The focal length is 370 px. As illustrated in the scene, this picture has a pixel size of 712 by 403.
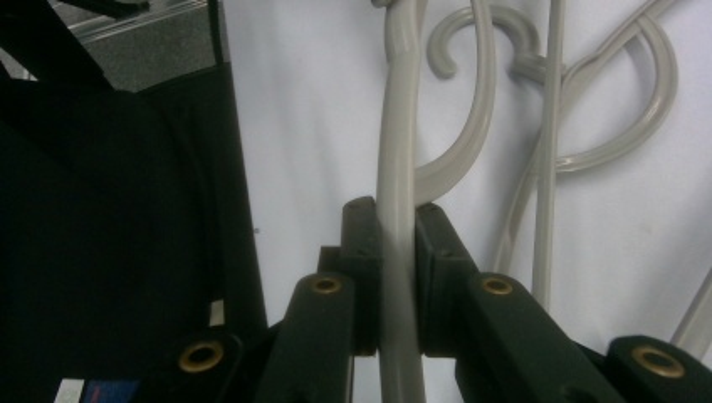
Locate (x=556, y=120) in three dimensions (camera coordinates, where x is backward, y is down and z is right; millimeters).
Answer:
(-195, -45, 109)

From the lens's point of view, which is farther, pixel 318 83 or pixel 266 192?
pixel 318 83

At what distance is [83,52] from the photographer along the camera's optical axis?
1.291 ft

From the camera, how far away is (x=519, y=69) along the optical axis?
212mm

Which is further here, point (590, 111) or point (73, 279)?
point (73, 279)

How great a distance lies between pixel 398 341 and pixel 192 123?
0.31 metres

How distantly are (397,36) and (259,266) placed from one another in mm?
136

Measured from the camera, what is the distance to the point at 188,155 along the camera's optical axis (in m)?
0.30

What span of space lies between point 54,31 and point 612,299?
512mm

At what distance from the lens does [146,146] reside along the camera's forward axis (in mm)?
300

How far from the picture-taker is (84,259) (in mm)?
227

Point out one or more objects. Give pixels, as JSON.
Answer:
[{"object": "grey hanger", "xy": [397, 151]}]

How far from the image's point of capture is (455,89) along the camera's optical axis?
0.22 metres

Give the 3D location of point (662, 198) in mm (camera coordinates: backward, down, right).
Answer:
(-180, -2, 153)

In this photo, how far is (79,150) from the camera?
0.924 feet

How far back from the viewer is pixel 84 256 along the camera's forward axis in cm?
22.8

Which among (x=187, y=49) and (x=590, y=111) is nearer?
(x=590, y=111)

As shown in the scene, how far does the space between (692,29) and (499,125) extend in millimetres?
126
